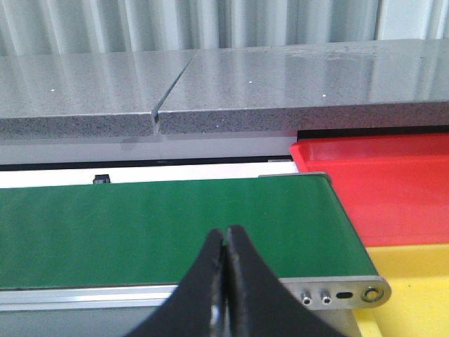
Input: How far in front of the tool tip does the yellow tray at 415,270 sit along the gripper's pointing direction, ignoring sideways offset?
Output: 17.8 centimetres from the fingertips.
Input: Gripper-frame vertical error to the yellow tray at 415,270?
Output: Move 14.4 centimetres down.
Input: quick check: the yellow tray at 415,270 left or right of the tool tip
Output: For the yellow tray at 415,270, it's right.
